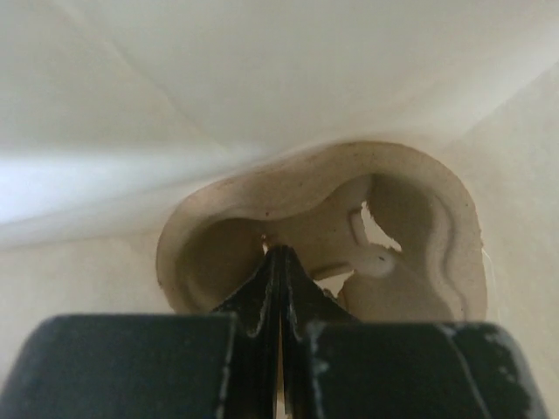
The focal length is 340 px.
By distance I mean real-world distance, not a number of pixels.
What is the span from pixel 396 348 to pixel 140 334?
2.5 centimetres

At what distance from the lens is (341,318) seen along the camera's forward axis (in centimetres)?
8.0

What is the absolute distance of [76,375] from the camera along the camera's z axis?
0.03 meters

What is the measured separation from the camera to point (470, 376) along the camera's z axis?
30 millimetres

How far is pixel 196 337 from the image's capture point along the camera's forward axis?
3.3 centimetres

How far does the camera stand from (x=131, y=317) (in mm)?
34

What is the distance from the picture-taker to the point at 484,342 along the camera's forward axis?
32 mm

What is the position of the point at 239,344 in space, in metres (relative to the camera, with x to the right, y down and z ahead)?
(-0.005, 0.016, 0.041)

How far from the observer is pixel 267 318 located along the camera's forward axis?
0.08m

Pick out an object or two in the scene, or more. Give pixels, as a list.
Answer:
- pulp tray (419, 201)

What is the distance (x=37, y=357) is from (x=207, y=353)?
0.052 ft

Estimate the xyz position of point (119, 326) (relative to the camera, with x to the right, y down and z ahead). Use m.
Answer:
(-0.016, 0.011, 0.034)

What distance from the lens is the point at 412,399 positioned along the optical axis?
29mm

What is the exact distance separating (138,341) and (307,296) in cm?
6.3

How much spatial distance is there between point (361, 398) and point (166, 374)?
17 millimetres
